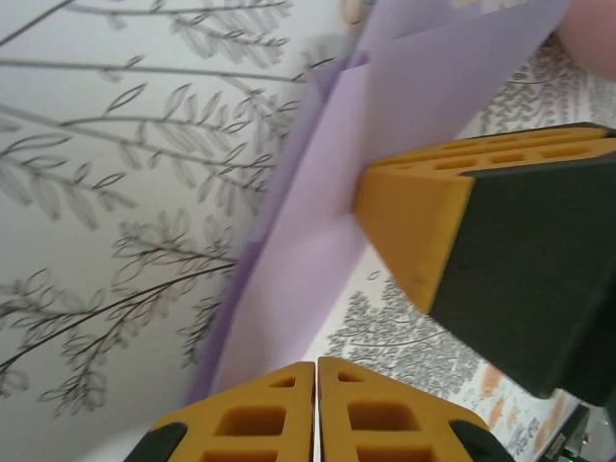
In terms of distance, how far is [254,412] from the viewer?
7.2 centimetres

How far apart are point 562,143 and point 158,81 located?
97 mm

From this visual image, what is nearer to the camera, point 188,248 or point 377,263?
point 188,248

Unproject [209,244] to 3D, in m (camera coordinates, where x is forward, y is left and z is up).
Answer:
(0.093, 0.023, -0.003)

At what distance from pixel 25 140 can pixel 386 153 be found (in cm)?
9.0

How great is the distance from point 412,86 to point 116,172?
87mm

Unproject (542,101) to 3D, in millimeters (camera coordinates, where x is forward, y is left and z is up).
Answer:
(204, -121, 67)

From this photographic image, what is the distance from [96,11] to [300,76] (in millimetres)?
47

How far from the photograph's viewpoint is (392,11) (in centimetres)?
11.5

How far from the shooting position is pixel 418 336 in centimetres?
16.8

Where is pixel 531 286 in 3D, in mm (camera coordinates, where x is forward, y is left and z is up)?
(85, -48, -12)

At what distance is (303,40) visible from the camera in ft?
0.324

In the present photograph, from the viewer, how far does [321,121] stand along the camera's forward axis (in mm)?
105

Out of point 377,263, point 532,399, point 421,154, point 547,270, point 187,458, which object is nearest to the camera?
point 187,458

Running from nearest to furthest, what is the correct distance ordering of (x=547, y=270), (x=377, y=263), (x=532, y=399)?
(x=547, y=270), (x=377, y=263), (x=532, y=399)

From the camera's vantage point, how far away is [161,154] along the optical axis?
0.082 m

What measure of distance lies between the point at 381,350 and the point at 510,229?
83mm

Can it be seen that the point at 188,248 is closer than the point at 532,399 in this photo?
Yes

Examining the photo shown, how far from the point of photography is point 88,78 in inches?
2.76

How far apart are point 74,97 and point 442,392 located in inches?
7.66

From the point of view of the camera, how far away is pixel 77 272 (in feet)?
0.248

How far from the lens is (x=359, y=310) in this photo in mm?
136

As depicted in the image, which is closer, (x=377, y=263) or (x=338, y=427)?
(x=338, y=427)
